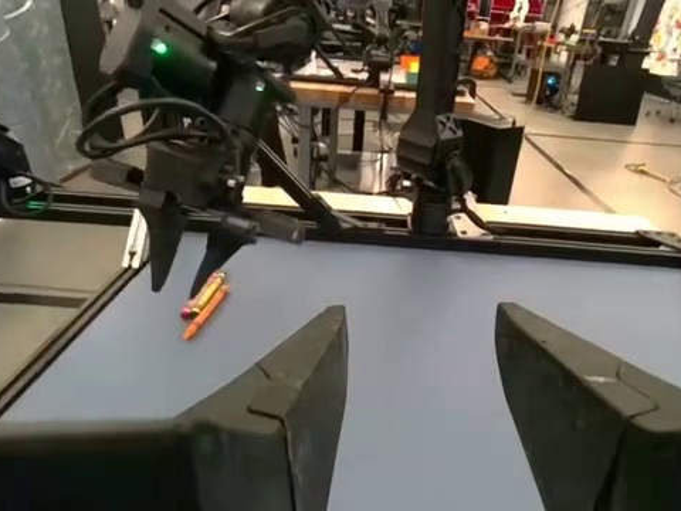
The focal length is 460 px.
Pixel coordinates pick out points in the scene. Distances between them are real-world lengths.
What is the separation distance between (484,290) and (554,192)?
120.47 inches

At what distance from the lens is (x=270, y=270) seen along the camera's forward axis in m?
0.568

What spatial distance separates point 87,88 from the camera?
303.9cm

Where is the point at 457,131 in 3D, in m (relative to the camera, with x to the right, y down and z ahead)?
(0.148, -0.157, 0.570)

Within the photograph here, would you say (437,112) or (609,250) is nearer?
(437,112)

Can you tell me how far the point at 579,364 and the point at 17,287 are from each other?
2.236 m

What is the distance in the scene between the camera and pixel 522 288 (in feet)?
1.794

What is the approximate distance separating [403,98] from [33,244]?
1.806 m

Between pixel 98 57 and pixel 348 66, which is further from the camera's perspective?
pixel 98 57

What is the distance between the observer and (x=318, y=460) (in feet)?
0.256

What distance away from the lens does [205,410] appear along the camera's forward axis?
62 mm

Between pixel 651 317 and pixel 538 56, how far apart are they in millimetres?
5482

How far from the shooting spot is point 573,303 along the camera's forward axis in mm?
521

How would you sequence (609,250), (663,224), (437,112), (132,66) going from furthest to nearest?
(663,224) → (609,250) → (437,112) → (132,66)

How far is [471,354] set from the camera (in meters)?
0.439

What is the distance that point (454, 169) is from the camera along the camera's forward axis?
58.2cm

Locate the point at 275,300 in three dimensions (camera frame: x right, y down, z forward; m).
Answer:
(-0.070, 0.049, 0.513)

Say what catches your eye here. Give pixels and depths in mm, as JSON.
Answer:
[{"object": "crayons", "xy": [207, 308], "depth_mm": 483}]
